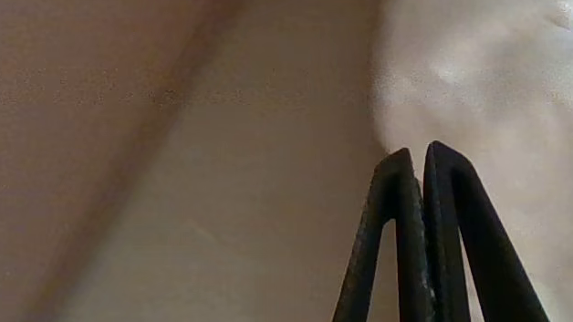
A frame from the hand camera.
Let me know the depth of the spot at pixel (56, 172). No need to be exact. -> ~1166mm
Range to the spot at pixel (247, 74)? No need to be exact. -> ~1706mm
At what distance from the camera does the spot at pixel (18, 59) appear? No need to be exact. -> ~1038mm
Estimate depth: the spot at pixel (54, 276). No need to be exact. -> ~1163mm
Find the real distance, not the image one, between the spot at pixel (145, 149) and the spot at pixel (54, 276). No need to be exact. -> ~387mm
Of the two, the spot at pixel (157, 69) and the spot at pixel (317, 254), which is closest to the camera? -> The spot at pixel (317, 254)
